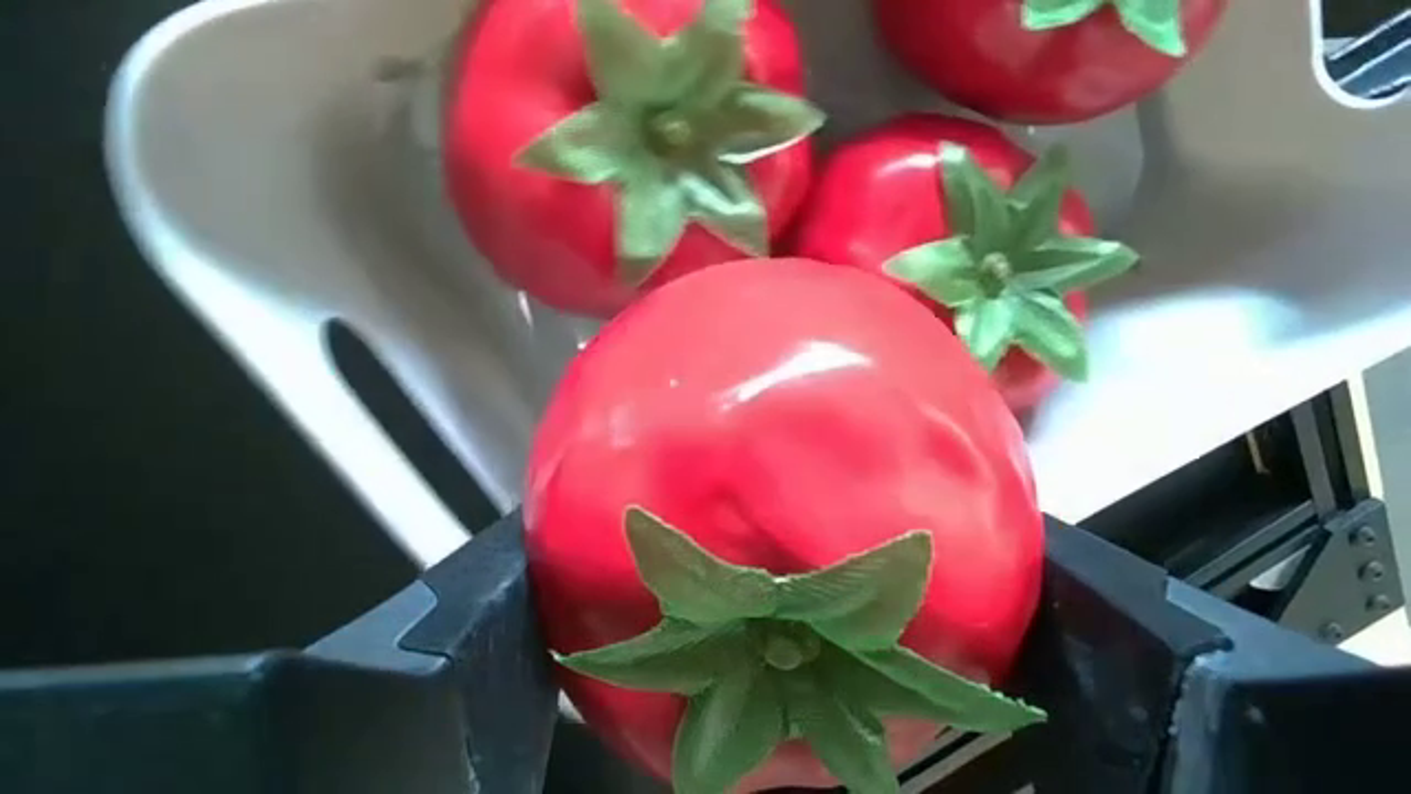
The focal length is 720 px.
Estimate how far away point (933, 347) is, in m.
0.086
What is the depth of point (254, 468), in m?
0.189
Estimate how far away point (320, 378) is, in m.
0.124
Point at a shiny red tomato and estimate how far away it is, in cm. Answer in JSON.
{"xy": [649, 197], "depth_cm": 11.9}
